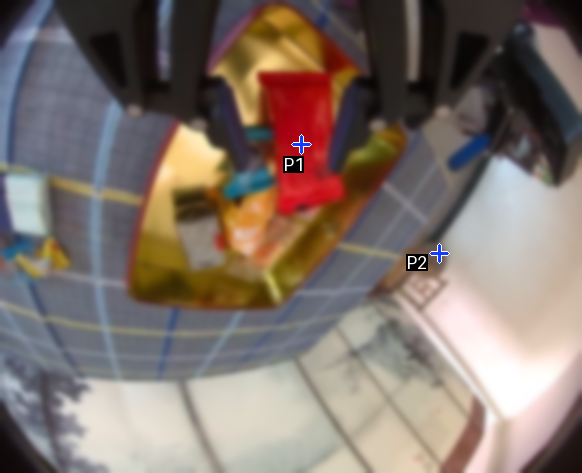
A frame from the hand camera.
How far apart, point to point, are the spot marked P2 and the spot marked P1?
2919mm.
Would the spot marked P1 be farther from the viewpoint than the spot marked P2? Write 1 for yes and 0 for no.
0
